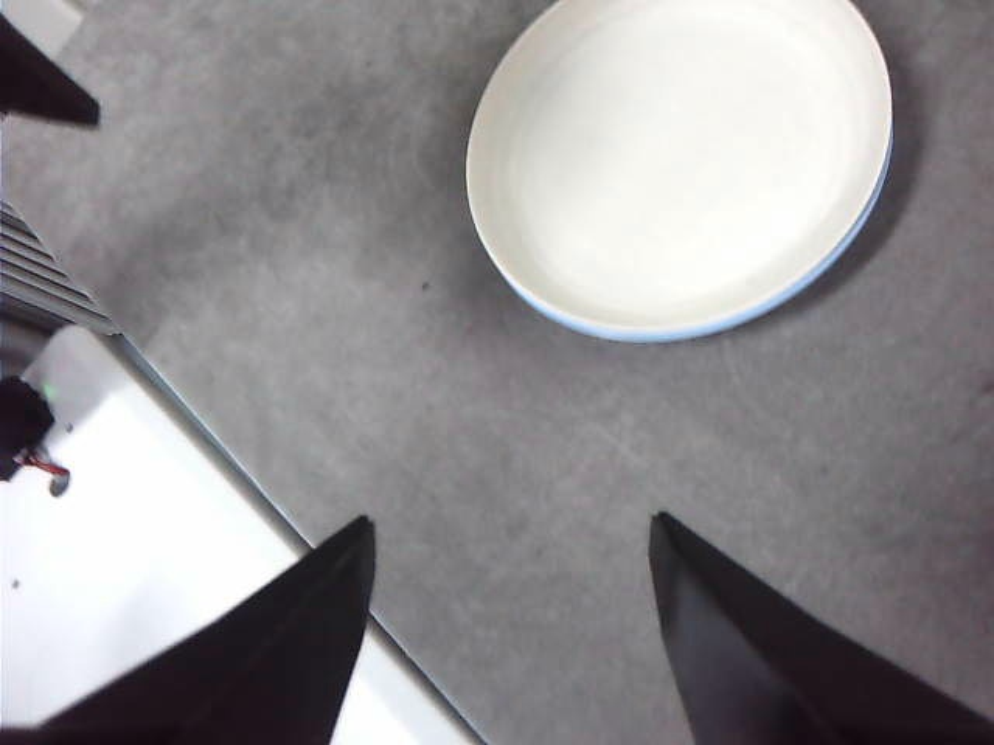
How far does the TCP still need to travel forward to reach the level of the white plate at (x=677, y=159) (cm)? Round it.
I'd say 27 centimeters.
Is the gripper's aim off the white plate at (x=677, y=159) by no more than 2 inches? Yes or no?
no
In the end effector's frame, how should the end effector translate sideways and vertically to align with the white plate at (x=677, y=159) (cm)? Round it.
It's 9 centimeters to the right and 4 centimeters up.
